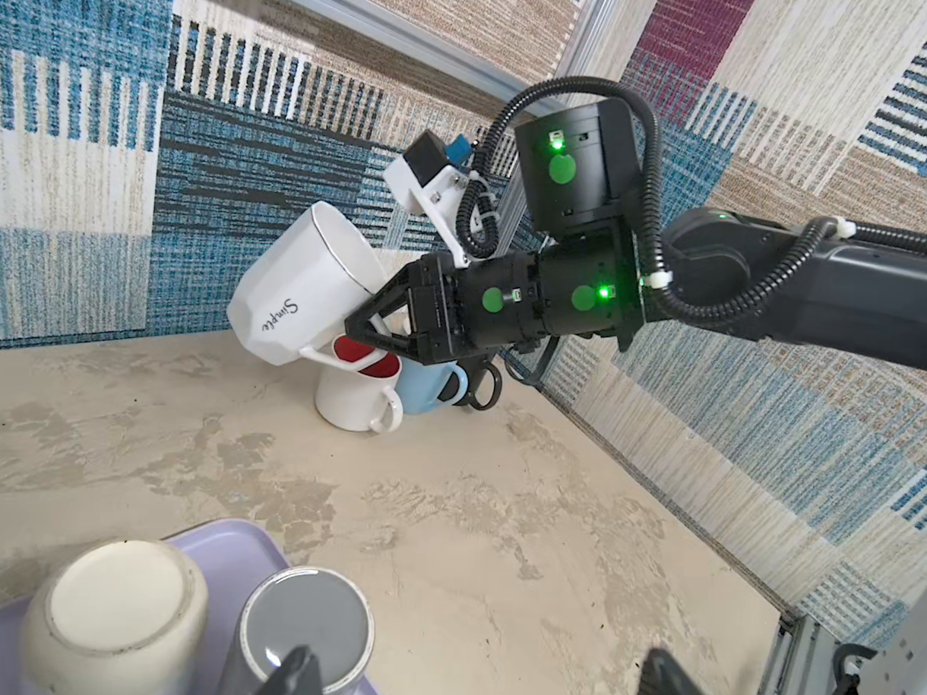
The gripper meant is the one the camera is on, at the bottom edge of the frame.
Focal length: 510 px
From the fingertips, how far forward (along the gripper axis) is the white mug at (302, 292), in meters? No need to be exact.
Answer:
Approx. 0.32m.
What direction, left or right, puts the gripper in line with the white mug at (302, 292)?
Answer:
Confirmed: left.
